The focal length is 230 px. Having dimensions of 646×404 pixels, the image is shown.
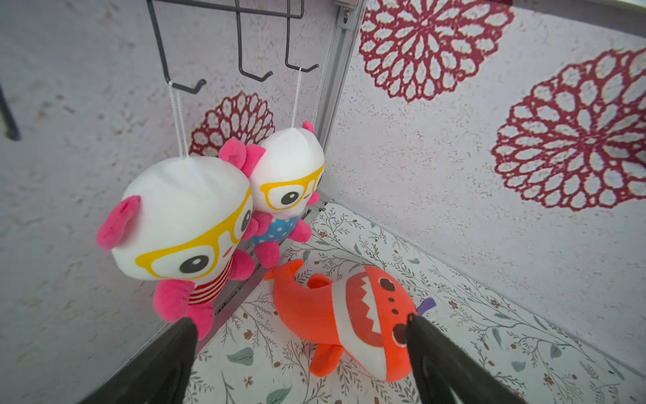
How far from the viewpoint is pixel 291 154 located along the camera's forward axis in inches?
9.74

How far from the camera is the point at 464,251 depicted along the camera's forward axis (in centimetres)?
45.0

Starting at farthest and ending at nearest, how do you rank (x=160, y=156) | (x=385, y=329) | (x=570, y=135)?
(x=570, y=135), (x=385, y=329), (x=160, y=156)

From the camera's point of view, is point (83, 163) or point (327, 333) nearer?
point (83, 163)

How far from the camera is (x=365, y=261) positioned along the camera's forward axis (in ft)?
1.368

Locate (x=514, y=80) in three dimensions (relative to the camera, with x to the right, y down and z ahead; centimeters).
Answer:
(28.3, -15.2, 30.6)

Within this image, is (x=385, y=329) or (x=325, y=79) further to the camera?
(x=325, y=79)

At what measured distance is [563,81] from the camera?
284 mm

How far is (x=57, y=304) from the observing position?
195 millimetres

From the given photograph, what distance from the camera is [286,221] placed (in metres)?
0.320

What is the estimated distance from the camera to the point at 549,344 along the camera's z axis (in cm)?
36.4

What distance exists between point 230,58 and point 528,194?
0.462 metres

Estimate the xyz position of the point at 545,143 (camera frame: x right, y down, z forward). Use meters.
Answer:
(0.338, -0.074, 0.320)

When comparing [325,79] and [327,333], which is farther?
[325,79]

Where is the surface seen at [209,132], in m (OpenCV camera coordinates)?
(-0.105, -0.068, 0.243)

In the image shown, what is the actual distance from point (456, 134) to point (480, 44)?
4.57 inches

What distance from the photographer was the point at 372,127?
43.4 centimetres

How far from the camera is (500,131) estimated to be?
0.339 m

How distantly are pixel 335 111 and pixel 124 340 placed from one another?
0.463 m

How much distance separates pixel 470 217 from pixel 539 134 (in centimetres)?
15.5

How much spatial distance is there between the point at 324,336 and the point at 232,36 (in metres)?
0.311

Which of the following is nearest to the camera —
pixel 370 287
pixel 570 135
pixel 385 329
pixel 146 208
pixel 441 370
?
pixel 441 370

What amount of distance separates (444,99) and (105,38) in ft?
1.339
